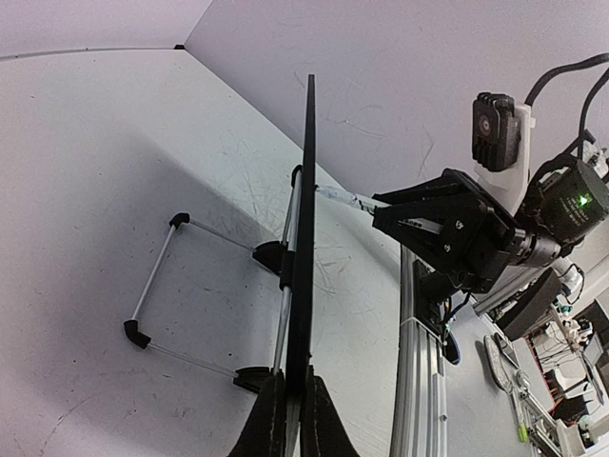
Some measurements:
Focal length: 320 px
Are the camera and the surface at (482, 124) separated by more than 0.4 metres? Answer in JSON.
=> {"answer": false}
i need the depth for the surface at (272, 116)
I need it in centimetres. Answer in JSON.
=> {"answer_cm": 73.6}
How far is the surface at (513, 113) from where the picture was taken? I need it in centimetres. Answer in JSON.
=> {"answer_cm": 18.4}
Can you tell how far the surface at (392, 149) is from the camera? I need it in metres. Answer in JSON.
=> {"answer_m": 0.691}
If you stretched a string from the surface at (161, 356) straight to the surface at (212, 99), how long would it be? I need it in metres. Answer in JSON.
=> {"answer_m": 0.509}
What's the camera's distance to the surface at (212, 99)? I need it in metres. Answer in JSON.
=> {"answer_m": 0.595}
